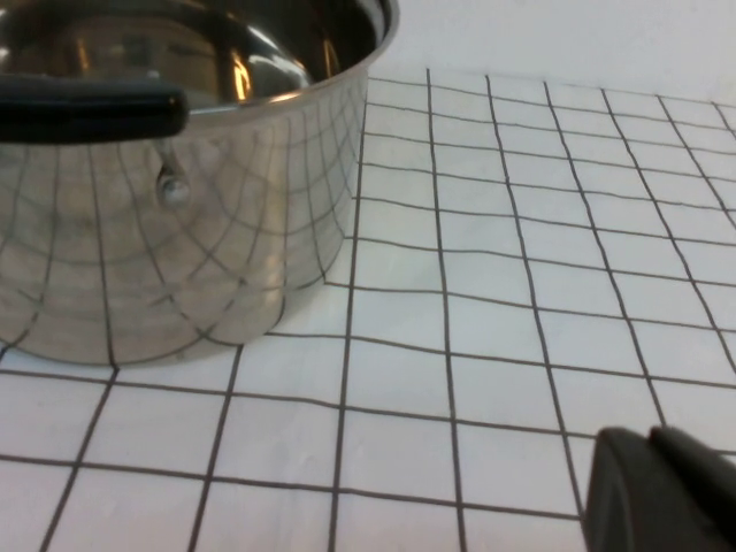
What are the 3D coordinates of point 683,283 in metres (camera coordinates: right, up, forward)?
(0.178, 0.004, 0.395)

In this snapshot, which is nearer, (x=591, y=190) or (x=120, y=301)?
(x=120, y=301)

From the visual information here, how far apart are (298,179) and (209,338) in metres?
0.081

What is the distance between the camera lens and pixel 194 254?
0.852 ft

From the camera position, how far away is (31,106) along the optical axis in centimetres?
15.8

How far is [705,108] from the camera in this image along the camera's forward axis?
569 mm

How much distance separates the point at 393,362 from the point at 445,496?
0.226 feet

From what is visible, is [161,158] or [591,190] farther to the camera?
[591,190]

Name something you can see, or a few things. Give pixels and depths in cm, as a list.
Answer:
- pot [173,194]: 23.5 cm

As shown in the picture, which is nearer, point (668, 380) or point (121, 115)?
point (121, 115)

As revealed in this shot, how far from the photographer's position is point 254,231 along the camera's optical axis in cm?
26.9

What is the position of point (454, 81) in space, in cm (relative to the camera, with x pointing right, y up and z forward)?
(6.8, 16.3, 54.1)

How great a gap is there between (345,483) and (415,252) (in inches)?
5.91

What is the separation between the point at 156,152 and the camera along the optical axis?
0.221 metres

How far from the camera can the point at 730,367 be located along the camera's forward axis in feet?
1.151

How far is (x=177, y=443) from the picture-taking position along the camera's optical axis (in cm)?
27.2

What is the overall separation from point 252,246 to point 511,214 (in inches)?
7.87

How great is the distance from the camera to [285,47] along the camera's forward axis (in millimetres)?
413
